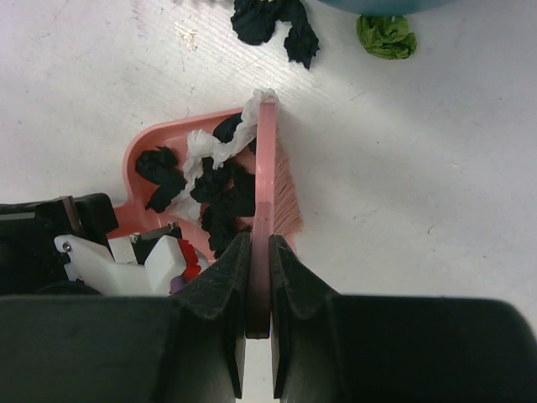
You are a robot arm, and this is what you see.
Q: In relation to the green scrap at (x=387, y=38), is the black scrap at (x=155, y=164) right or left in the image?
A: left
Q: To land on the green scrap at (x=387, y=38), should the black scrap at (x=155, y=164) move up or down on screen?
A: up
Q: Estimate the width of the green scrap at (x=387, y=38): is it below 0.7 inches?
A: no
